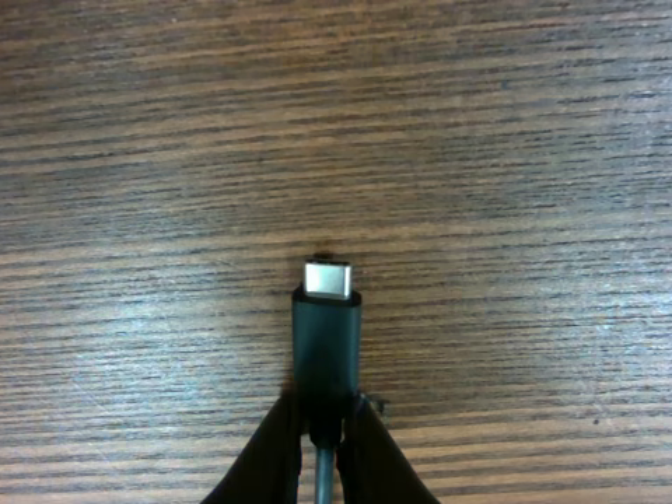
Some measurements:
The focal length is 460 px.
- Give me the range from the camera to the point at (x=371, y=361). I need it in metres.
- Around 0.091 m.
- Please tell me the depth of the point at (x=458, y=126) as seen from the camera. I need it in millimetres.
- Looks like 73 mm.
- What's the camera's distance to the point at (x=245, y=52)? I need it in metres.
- I'd say 0.068 m.
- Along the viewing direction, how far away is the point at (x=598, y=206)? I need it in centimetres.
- Somewhere near 7.8 cm.
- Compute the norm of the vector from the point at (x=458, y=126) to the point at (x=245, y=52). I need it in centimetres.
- approx 3.5 cm
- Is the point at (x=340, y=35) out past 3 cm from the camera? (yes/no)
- Yes
